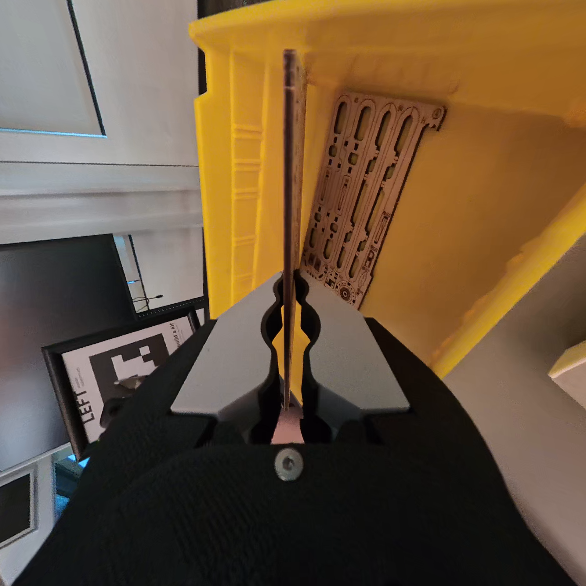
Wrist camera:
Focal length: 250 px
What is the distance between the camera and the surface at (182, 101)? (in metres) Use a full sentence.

Seen from the camera, the surface at (182, 101) lies at a depth of 1.932 metres.

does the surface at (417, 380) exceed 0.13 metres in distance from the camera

no

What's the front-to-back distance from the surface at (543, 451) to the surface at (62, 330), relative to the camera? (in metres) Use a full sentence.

The additional distance from the camera to the surface at (62, 330), beyond the surface at (543, 451), is 0.924 metres.

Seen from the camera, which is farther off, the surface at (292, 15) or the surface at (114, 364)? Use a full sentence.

Of the surface at (292, 15) and the surface at (114, 364), the more distant from the viewpoint is the surface at (114, 364).

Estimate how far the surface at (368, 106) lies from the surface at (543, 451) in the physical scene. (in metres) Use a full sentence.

The distance separating the surface at (543, 451) and the surface at (368, 106) is roughly 0.242 metres.

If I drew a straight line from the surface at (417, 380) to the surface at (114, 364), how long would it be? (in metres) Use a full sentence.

The direct distance between the surface at (417, 380) and the surface at (114, 364) works out to 0.681 metres.

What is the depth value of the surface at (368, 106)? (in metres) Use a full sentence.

From the lens, the surface at (368, 106) is about 0.167 metres away.

